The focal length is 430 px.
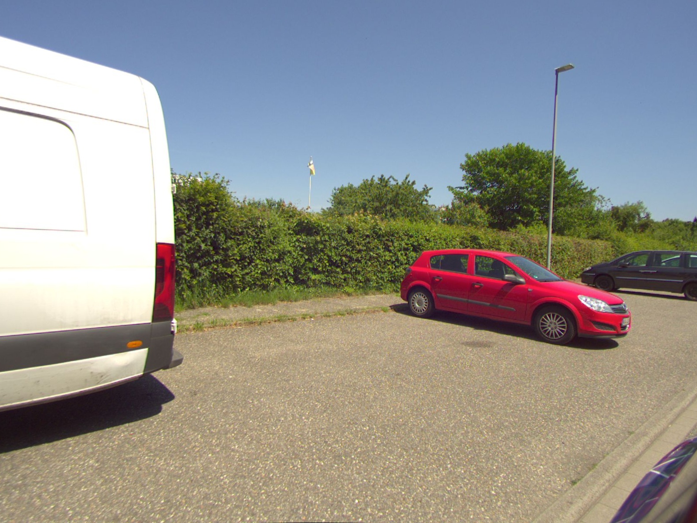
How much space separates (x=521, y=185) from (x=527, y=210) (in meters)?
2.32

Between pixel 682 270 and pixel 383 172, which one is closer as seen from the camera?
pixel 682 270

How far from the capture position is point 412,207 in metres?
27.8

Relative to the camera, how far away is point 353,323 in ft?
25.9

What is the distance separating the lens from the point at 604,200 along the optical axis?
45.6 meters

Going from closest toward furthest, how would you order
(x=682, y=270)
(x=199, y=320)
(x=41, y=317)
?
(x=41, y=317) < (x=199, y=320) < (x=682, y=270)

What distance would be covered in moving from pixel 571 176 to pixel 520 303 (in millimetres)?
28897

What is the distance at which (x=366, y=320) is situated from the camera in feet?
27.5

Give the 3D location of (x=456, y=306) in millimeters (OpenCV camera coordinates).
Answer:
(2092, 847, 8666)

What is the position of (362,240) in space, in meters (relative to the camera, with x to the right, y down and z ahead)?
(0.36, -0.52, 11.40)

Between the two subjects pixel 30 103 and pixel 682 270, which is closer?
pixel 30 103

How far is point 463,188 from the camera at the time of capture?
35.6m

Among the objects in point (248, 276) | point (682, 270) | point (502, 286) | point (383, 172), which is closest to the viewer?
point (502, 286)

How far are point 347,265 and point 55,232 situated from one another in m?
8.70

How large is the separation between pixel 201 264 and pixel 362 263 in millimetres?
4618

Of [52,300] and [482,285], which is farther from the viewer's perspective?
[482,285]

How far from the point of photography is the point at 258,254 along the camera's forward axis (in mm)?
9166

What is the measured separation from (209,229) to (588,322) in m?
6.59

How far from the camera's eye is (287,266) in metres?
9.68

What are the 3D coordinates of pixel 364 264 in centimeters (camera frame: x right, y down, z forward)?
(41, 8, 1156)

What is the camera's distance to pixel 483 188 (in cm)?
3528

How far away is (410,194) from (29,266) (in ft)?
88.3

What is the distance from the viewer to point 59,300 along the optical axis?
2683 mm
